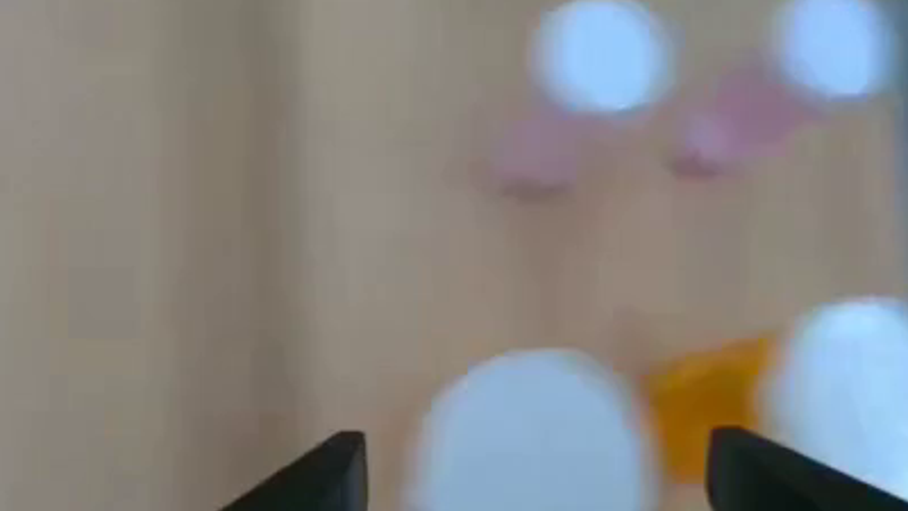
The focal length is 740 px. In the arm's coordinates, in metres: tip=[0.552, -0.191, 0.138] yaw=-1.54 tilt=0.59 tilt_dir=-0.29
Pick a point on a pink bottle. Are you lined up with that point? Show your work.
Pink bottle: at (600, 42)
Spot straight below the gripper: (500, 469)
Error right in the picture ~ 0.023 m
Error up in the picture ~ 0.088 m
Picture right, in the arm's axes = (cos(yaw), sin(yaw)) = (cos(-1.54), sin(-1.54)) = (0.031, -1.000)
Picture up, in the arm's axes = (-sin(yaw), cos(yaw)) = (1.000, 0.031)
Move = error right * picture right + error up * picture up = 0.023 * (0.031, -1.000) + 0.088 * (1.000, 0.031) = (0.089, -0.020) m
Target = tip + move = (0.552, -0.191) + (0.089, -0.020) = (0.641, -0.211) m
Length of the move = sqrt(0.089**2 + (-0.020)**2) = 0.091 m
Lined up (within 0.02 m)? 0.091 >= 0.02, so no
